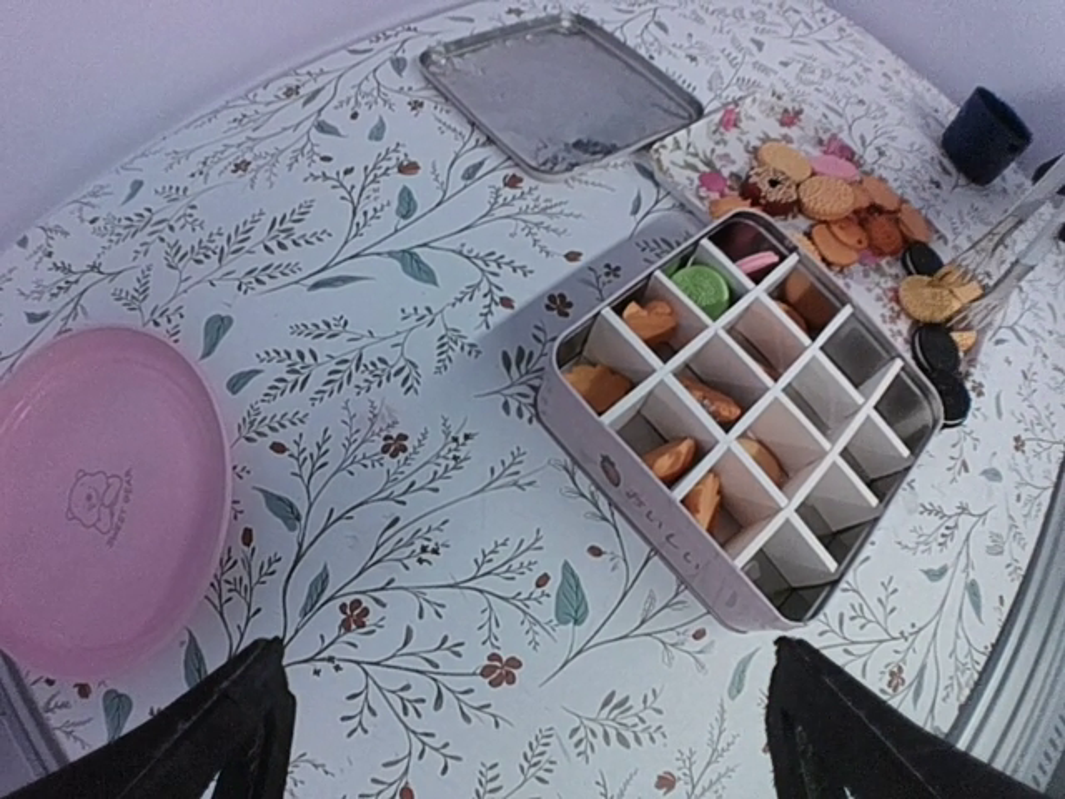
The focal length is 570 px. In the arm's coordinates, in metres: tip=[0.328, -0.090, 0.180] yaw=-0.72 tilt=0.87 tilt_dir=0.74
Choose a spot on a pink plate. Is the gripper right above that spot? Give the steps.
Pink plate: at (117, 486)
Going straight down, the gripper lands at: (485, 649)
Offset right in the image ≈ -0.208 m
Offset up in the image ≈ 0.066 m
Image right, in the arm's axes = (cos(yaw), sin(yaw)) = (cos(-0.72), sin(-0.72)) = (0.752, -0.659)
Image up, in the arm's axes = (-sin(yaw), cos(yaw)) = (0.659, 0.752)
Move = offset right × image right + offset up × image up = -0.208 × (0.752, -0.659) + 0.066 × (0.659, 0.752) = (-0.113, 0.187) m
Target = tip + move = (0.328, -0.090) + (-0.113, 0.187) = (0.215, 0.097) m
Length of the move = √((-0.113)² + 0.187²) = 0.218 m
Lined up (within 0.02 m)? 0.218 ≥ 0.02, so no
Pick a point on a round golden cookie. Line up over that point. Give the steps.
Round golden cookie: at (826, 198)
Going straight down, the gripper lands at: (485, 649)
Offset right in the image ≈ 0.252 m
Offset up in the image ≈ 0.302 m
Image right, in the arm's axes = (cos(yaw), sin(yaw)) = (cos(-0.72), sin(-0.72)) = (0.752, -0.659)
Image up, in the arm's axes = (-sin(yaw), cos(yaw)) = (0.659, 0.752)
Move = offset right × image right + offset up × image up = 0.252 × (0.752, -0.659) + 0.302 × (0.659, 0.752) = (0.389, 0.061) m
Target = tip + move = (0.328, -0.090) + (0.389, 0.061) = (0.717, -0.029) m
Length of the move = √(0.389² + 0.061²) = 0.394 m
Lined up before the move (within 0.02 m)? 0.394 ≥ 0.02, so no
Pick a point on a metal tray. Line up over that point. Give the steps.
Metal tray: at (556, 90)
Going straight down, the gripper lands at: (485, 649)
Offset right in the image ≈ 0.045 m
Offset up in the image ≈ 0.409 m
Image right, in the arm's axes = (cos(yaw), sin(yaw)) = (cos(-0.72), sin(-0.72)) = (0.752, -0.659)
Image up, in the arm's axes = (-sin(yaw), cos(yaw)) = (0.659, 0.752)
Move = offset right × image right + offset up × image up = 0.045 × (0.752, -0.659) + 0.409 × (0.659, 0.752) = (0.303, 0.278) m
Target = tip + move = (0.328, -0.090) + (0.303, 0.278) = (0.631, 0.188) m
Length of the move = √(0.303² + 0.278²) = 0.411 m
Lined up before the move (within 0.02 m)? 0.411 ≥ 0.02, so no
